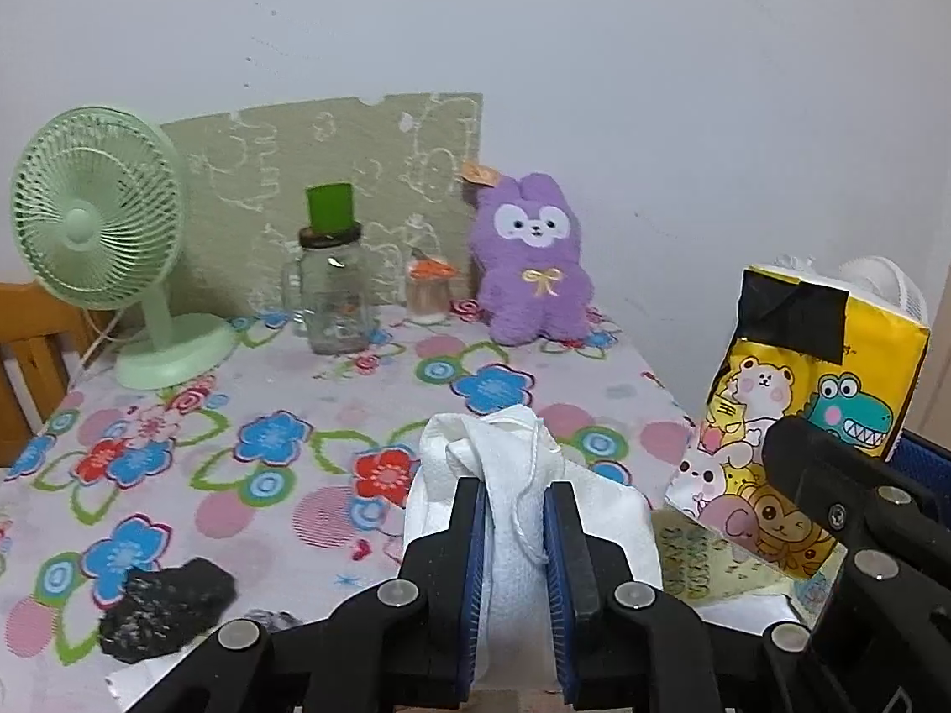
Which way, left or right, should the view swing so the shot moves off the purple plush and onto the green desk fan? Format: JSON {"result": "left"}
The green desk fan lands on which side, left or right, if the image is flipped top-to-bottom? Format: JSON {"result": "left"}
Which way would you flick the green lid, right or left from the camera's view, to shrink its gap to the purple plush? Format: JSON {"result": "right"}
Hit the green lid from its left side, as seen in the image: would it move toward the picture's middle? Format: JSON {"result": "yes"}
In a depth map coloured red for near and blue for far, would the green desk fan be bluer than the purple plush? Format: JSON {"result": "no"}
